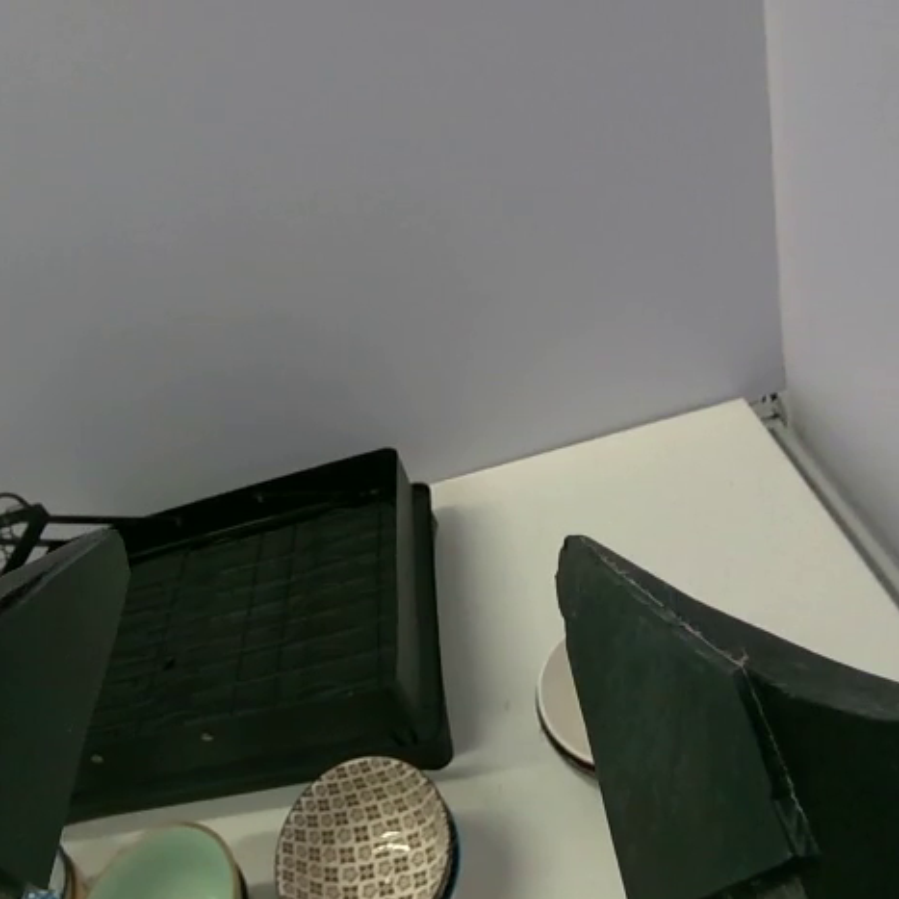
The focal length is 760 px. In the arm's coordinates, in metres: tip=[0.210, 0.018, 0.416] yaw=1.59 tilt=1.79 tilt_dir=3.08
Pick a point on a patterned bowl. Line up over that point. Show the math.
Patterned bowl: at (368, 846)
Going straight down, the gripper lands: below the image
Gap right in the image ≈ -0.145 m
Gap up in the image ≈ 0.144 m
Image right, in the arm's axes = (cos(yaw), sin(yaw)) = (cos(1.59), sin(1.59)) = (-0.019, 1.000)
Image up, in the arm's axes = (-sin(yaw), cos(yaw)) = (-1.000, -0.019)
Move = gap right × image right + gap up × image up = -0.145 × (-0.019, 1.000) + 0.144 × (-1.000, -0.019) = (-0.141, -0.148) m
Target = tip + move = (0.210, 0.018) + (-0.141, -0.148) = (0.069, -0.130) m
Distance to move = √((-0.141)² + (-0.148)²) = 0.204 m
Already lined up (within 0.02 m)? 0.204 ≥ 0.02, so no
